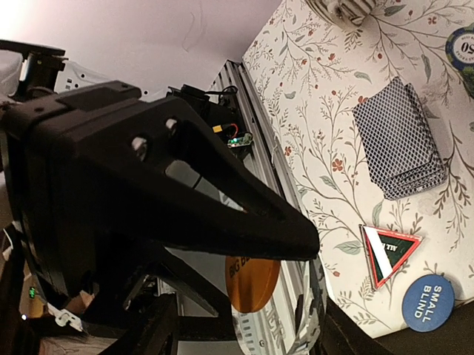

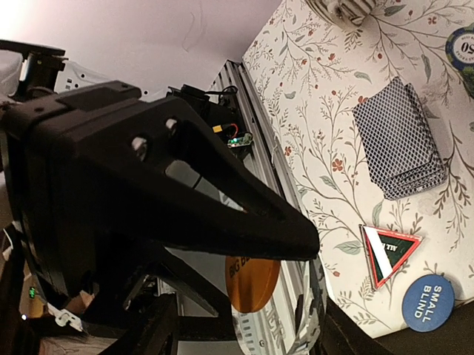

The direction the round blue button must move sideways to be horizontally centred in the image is left.
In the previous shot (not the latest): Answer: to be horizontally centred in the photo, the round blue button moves left.
